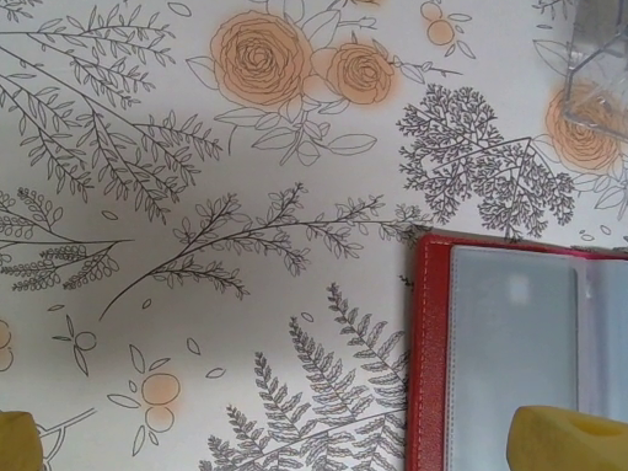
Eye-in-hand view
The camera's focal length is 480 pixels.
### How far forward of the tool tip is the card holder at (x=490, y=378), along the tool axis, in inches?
2.9in.

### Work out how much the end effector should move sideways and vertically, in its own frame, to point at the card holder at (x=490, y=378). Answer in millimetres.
83mm right / 49mm down.

